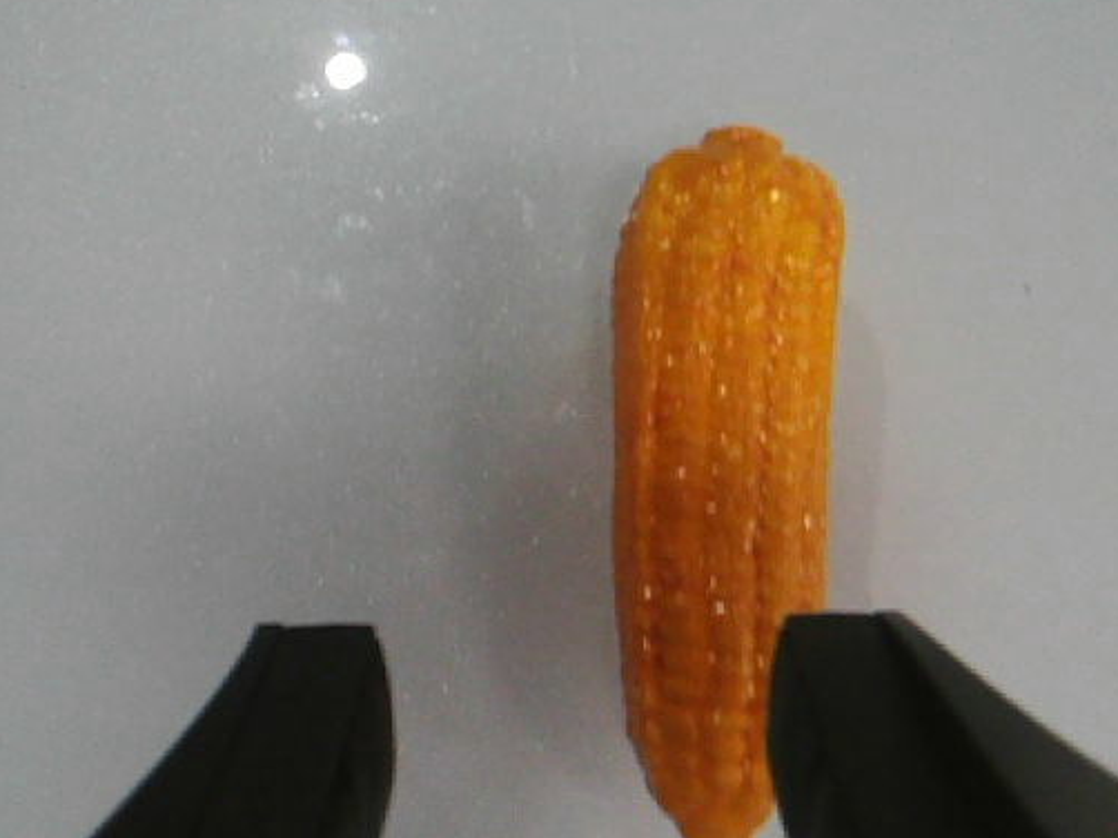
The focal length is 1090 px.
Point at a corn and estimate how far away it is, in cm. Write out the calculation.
Pixel: (731, 239)
Opposite edges: (614, 488), (826, 499)
Apparent span = √((826 − 614)² + (499 − 488)²) = 212 px
Real span ≈ 3.9 cm
Distance from the camera = focal length × real span ÷ apparent span = 1090 × 3.9 ÷ 212 = 20.1 cm
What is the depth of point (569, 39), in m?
0.268
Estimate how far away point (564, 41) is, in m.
0.268
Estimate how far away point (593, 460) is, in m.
0.247
